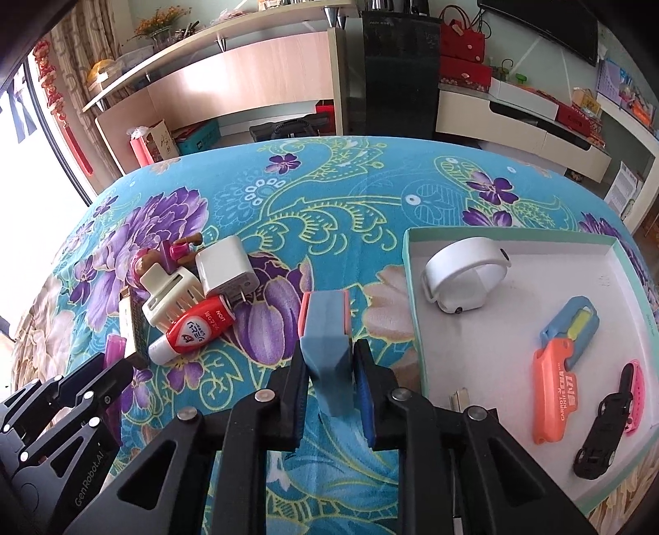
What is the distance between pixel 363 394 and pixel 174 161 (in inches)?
18.75

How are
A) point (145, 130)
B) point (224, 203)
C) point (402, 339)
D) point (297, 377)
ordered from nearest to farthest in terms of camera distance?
point (297, 377) → point (402, 339) → point (224, 203) → point (145, 130)

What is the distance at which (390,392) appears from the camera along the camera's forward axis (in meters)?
0.078

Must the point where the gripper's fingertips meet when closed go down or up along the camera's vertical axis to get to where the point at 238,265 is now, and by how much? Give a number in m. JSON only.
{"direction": "up", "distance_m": 0.049}

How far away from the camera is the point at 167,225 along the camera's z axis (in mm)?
251

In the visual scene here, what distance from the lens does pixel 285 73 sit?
0.944m

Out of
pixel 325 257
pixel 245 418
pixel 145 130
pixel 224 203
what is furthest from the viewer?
pixel 145 130

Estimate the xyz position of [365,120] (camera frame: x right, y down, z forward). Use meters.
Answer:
(0.175, -0.766, 1.007)

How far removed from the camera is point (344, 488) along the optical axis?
0.350 ft

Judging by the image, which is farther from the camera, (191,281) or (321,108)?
(321,108)

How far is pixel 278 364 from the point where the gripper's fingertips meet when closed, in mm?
47

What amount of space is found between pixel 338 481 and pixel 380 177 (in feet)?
0.875

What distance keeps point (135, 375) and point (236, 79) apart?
1.458 m

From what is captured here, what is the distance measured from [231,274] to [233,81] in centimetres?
141.4

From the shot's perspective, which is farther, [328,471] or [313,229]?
[313,229]

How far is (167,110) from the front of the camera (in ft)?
3.489

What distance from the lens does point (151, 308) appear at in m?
0.169

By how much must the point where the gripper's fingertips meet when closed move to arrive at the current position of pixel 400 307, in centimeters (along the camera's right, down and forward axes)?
(4.9, -1.9, 4.1)

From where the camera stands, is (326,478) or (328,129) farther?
(328,129)

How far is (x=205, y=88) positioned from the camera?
984 millimetres

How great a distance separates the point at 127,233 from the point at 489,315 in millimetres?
409

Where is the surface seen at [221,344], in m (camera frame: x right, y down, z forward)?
(-0.078, 0.045, 0.169)

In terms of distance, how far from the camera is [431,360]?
144 millimetres

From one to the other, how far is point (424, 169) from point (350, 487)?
0.298 m

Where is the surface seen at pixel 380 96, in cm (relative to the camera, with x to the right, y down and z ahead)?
(23.3, -82.9, 88.1)

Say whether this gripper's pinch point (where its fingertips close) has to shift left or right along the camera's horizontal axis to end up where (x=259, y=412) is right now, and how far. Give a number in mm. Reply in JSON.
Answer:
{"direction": "left", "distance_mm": 22}

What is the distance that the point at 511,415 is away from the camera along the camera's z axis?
4.45 inches
